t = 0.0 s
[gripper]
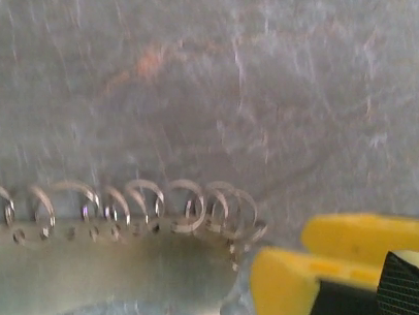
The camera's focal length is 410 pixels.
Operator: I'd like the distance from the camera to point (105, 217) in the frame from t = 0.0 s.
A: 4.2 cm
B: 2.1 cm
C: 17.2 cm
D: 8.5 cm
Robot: C: 17.2 cm
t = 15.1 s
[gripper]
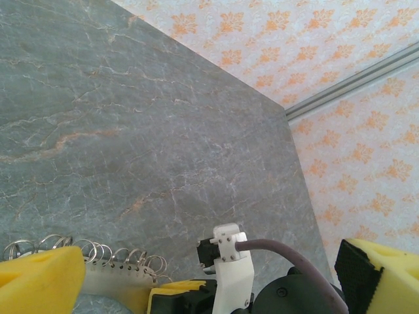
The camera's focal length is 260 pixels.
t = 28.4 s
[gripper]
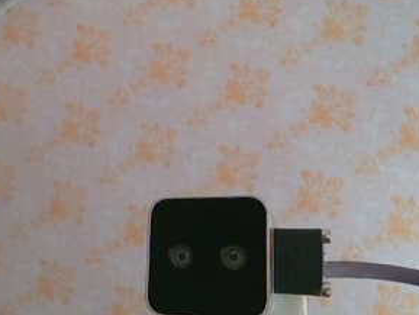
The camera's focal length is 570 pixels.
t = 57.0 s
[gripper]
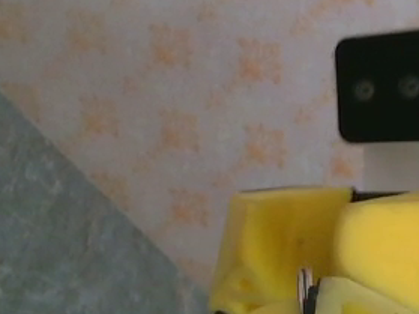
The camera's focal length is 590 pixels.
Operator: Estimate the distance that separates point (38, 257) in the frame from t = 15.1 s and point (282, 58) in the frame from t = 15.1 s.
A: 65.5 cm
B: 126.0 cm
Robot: A: 65.5 cm
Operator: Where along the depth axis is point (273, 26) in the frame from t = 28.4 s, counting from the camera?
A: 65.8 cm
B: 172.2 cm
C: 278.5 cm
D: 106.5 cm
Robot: A: 65.8 cm
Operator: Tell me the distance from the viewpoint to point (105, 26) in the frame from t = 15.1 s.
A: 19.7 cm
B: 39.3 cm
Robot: B: 39.3 cm
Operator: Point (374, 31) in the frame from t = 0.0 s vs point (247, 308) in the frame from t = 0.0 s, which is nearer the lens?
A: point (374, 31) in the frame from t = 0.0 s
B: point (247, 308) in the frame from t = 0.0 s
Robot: B: point (247, 308) in the frame from t = 0.0 s
